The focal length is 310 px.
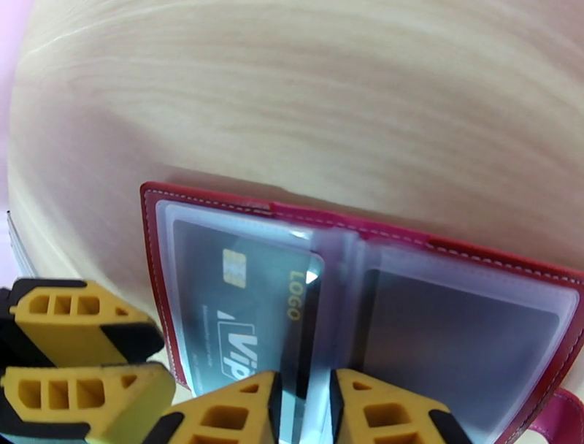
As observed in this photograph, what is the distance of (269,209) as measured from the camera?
0.087 m

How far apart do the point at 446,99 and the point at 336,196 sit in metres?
0.038

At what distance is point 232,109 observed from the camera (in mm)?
88

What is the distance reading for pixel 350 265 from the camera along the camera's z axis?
82 mm

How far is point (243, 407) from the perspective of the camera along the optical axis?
0.220 ft

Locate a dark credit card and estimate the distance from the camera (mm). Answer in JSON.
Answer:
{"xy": [241, 314], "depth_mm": 99}

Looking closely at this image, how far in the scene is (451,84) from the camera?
0.060m

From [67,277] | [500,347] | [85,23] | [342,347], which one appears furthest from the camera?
[67,277]

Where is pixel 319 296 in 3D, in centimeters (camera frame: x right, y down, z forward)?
(0.5, 1.9, 8.6)

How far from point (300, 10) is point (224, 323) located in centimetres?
10.5

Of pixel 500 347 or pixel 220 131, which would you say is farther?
pixel 220 131

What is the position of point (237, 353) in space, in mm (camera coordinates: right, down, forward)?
(-24, 45, 105)

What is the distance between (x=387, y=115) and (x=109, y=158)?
0.418ft

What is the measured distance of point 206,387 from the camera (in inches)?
4.71

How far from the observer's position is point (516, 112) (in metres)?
0.055

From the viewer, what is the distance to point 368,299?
3.27 inches

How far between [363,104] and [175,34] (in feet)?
0.256
